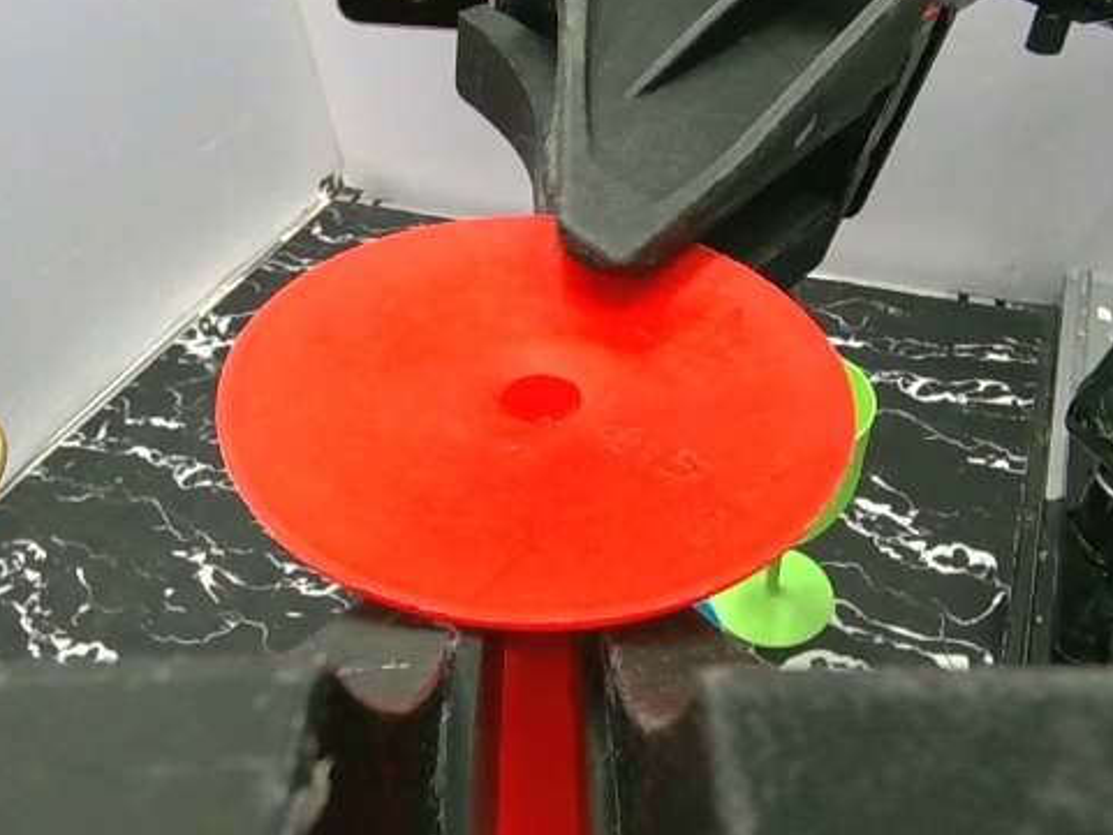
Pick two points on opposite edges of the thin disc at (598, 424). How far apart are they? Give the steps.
Physical size ≈ 7.0 cm
Edge pixels: (218, 424), (852, 424)
Size in pixels = 852 − 218 = 634 px
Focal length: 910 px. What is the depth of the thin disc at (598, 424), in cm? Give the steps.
Depth = focal length × physical size ÷ size in pixels = 910 × 7.0 ÷ 634 = 10.0 cm
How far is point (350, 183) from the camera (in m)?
1.044
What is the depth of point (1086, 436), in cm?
49.4
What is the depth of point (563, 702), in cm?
9.0
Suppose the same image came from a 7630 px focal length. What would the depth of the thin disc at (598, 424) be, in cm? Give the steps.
Depth = focal length × physical size ÷ size in pixels = 7630 × 7.0 ÷ 634 = 84.2 cm
